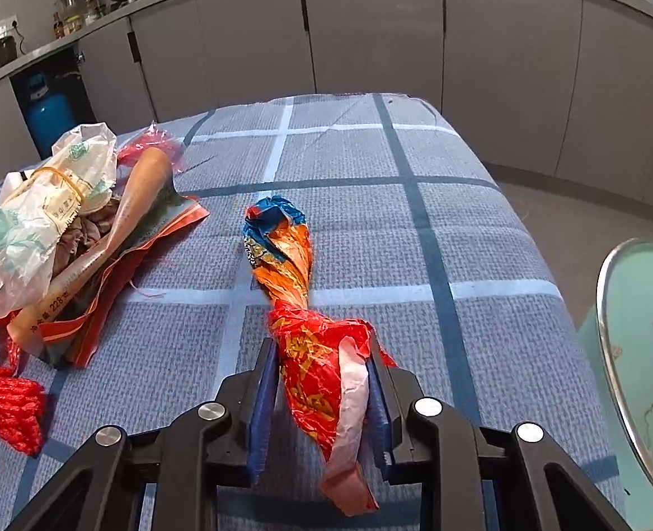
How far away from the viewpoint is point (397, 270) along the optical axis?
0.605 feet

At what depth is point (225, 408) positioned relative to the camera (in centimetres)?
7.6

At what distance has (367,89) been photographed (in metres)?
1.02

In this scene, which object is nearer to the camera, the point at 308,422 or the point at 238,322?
the point at 308,422

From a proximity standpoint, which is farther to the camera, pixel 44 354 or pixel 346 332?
pixel 44 354

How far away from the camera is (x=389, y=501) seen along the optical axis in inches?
4.08

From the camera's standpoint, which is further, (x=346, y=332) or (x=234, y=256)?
(x=234, y=256)

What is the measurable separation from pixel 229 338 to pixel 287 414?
50 millimetres

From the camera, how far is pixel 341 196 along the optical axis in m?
0.24

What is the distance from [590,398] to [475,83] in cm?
103.9

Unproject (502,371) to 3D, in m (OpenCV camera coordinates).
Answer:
(0.079, 0.048, 0.136)

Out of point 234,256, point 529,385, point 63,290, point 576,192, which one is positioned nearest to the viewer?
point 529,385

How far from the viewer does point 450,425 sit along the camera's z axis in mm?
70

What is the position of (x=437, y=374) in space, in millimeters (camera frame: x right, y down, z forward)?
(49, 47, 140)

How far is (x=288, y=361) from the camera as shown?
0.11 meters

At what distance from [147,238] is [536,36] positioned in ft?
3.56

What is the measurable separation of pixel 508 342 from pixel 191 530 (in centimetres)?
15.1

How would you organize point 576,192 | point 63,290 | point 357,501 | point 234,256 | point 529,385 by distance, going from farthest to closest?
point 576,192
point 234,256
point 63,290
point 529,385
point 357,501

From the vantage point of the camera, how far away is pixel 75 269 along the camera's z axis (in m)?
0.16

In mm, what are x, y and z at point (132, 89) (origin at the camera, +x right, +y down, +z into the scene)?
(-902, -822, 1281)

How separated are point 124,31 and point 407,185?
157.3 cm

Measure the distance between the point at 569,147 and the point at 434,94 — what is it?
1.619 feet

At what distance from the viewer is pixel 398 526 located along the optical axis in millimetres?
96
